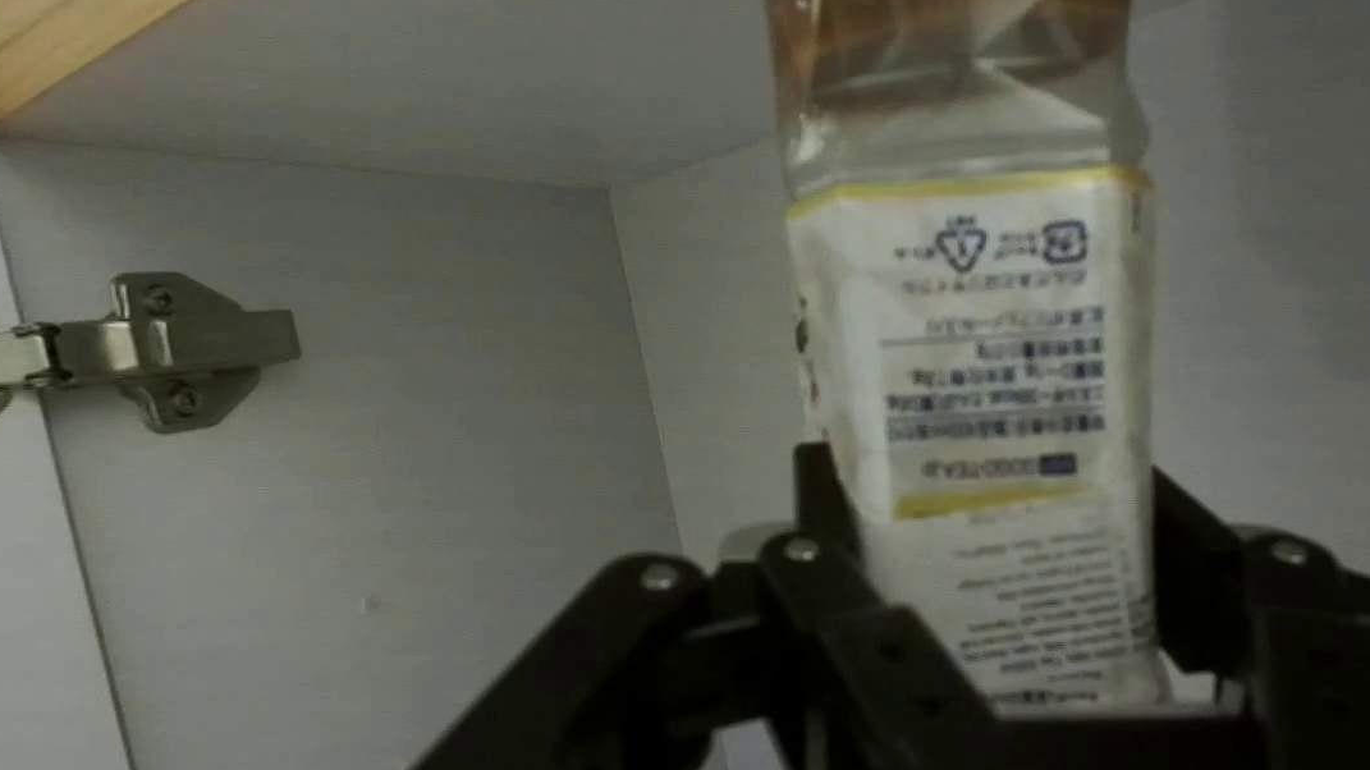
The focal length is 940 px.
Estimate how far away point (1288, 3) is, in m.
0.344
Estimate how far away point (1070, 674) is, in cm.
13.6
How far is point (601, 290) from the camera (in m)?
0.474
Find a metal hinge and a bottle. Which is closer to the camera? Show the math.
Metal hinge: at (200, 345), depth ≈ 28.5 cm
Bottle: at (980, 337), depth ≈ 13.4 cm
Depths: 13.4 < 28.5
Closer to the camera: bottle
